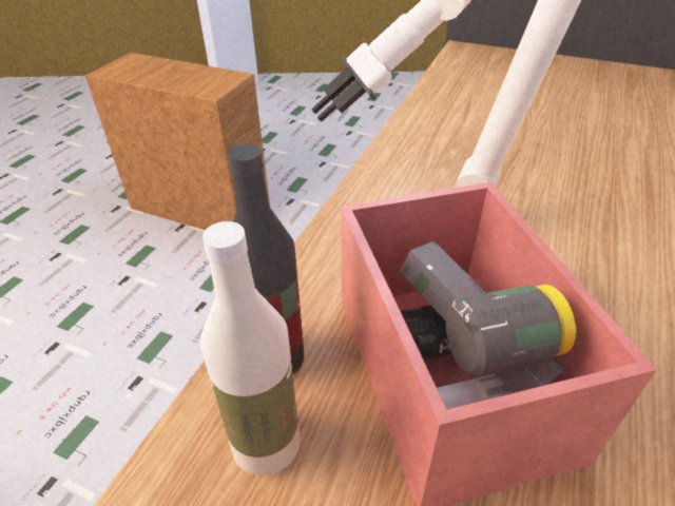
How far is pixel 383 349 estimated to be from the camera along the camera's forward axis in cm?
53.4

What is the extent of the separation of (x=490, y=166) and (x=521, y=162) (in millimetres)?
296

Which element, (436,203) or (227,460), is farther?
(436,203)

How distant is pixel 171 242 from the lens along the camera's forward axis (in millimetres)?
2200

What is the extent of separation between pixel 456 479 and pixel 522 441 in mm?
72

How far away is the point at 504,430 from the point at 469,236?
1.028 feet

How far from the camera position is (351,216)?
60.1cm

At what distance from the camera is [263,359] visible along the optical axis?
421 mm

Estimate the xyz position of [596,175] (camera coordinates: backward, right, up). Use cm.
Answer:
(-97.0, 49.4, 14.8)

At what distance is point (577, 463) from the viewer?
0.533m

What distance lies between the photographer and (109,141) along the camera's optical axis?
2147mm

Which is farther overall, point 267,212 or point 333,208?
point 333,208

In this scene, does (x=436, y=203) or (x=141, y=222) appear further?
(x=141, y=222)

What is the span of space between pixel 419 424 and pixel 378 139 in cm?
74.3

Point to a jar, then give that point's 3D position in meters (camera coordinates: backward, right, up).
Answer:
(509, 329), at (-0.467, 0.158, -0.070)

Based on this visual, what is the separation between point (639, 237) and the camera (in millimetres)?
830

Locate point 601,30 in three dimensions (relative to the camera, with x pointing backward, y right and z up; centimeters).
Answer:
(-135.7, 70.6, 59.6)

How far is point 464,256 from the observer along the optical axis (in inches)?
28.21

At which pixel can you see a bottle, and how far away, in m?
(248, 359), 0.416 m
